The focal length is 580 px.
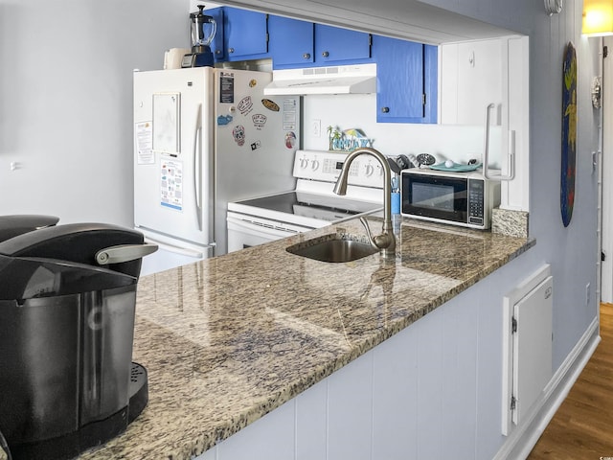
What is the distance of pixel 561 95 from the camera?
266cm

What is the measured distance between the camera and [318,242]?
2.36 metres

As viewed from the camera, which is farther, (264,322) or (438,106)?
(438,106)

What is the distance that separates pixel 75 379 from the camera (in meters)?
0.80

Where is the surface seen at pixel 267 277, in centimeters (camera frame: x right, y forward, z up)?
(-12, 183, -15)

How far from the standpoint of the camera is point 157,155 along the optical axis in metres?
3.60

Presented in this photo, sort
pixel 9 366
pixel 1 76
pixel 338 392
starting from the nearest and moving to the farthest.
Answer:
pixel 9 366, pixel 338 392, pixel 1 76

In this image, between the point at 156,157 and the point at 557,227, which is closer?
the point at 557,227

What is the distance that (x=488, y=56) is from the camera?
2.45m

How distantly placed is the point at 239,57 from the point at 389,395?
2764 millimetres

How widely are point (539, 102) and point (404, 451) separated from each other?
5.14 feet

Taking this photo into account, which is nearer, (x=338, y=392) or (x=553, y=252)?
(x=338, y=392)

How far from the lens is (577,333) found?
126 inches

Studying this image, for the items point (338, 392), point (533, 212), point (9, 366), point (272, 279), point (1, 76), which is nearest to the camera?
point (9, 366)

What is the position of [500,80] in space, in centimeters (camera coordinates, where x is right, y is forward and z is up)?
(82, 244, 63)

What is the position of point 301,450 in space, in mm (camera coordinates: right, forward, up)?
(-11, 1207, -460)

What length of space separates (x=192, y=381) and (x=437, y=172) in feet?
5.74

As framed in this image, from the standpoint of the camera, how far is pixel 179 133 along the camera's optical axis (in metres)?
3.36

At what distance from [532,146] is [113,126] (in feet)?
8.72

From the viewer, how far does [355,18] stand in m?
1.93

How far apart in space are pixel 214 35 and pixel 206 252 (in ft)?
4.81

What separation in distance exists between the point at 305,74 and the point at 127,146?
1367 mm

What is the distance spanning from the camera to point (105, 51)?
3.71 m
